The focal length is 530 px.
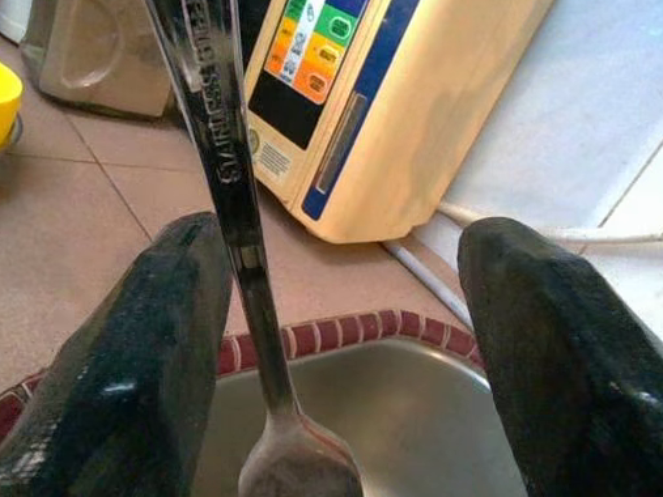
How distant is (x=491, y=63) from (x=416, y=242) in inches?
6.73

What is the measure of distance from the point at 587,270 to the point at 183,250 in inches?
2.36

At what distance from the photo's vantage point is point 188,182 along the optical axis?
0.39 m

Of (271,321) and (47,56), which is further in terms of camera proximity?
(47,56)

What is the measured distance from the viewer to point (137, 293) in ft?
0.23

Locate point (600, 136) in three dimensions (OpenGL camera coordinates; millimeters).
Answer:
(195, 82, -384)

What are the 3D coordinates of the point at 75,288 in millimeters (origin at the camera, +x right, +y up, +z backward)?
(-121, -19, -240)

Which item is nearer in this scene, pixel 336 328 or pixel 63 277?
pixel 63 277

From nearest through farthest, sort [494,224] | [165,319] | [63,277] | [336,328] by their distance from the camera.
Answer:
[165,319] → [494,224] → [63,277] → [336,328]

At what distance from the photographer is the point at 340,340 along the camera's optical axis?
12.31 inches

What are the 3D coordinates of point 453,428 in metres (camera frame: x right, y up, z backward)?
(0.080, -0.119, -0.358)

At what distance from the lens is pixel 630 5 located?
14.67 inches

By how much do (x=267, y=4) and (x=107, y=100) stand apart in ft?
0.49

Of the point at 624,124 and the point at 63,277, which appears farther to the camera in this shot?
the point at 624,124

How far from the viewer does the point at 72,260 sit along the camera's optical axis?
256 millimetres

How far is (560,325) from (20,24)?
55.7cm

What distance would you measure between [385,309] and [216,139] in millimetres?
291

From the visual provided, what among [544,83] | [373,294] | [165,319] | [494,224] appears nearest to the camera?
[165,319]

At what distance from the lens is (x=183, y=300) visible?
0.07m

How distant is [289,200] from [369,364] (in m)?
0.12

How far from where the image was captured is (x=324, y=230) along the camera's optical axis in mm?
349

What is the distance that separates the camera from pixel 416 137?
13.55 inches

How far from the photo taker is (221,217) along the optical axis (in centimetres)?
7.9
